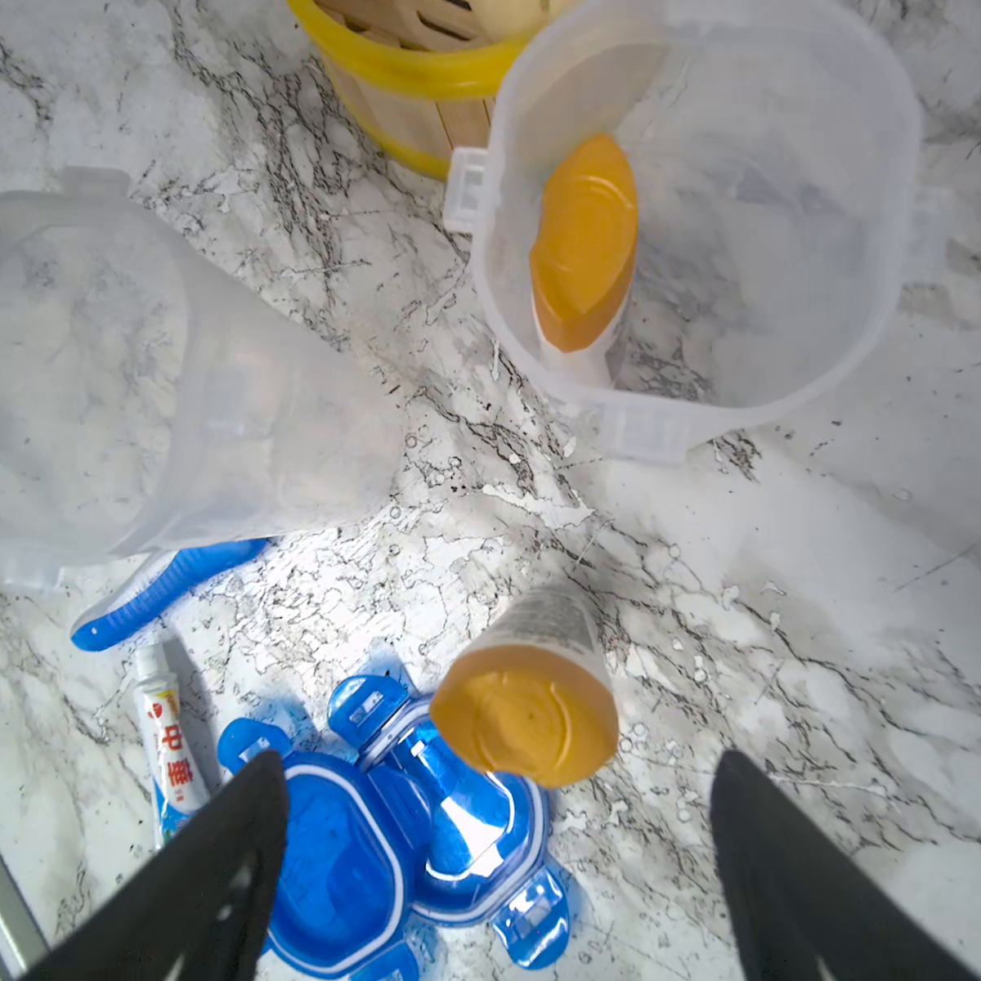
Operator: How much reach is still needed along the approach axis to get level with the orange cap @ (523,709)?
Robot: 2.1cm.
